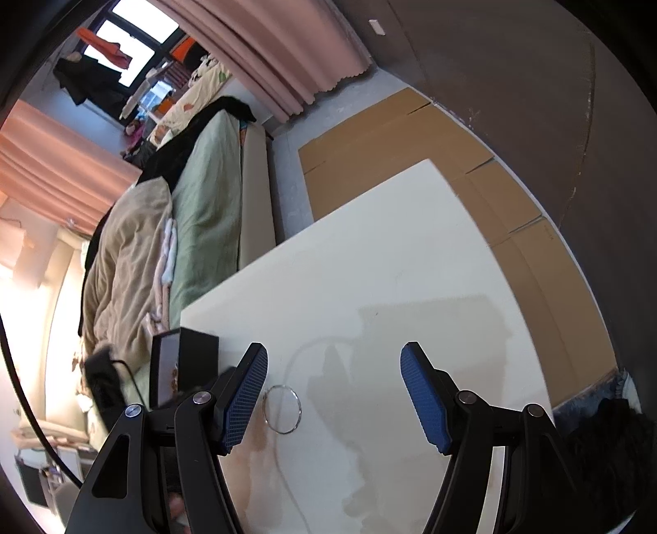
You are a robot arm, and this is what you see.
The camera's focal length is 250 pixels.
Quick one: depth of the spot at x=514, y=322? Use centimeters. I'd estimate 13.8cm.
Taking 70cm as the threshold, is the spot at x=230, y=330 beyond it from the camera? No
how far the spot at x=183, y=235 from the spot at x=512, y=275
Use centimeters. Around 80.0cm, point to point.
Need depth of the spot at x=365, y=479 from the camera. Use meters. Roughly 0.155m.
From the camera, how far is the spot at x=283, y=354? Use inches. 9.4in or so.
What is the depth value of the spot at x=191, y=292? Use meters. Close to 0.443m.
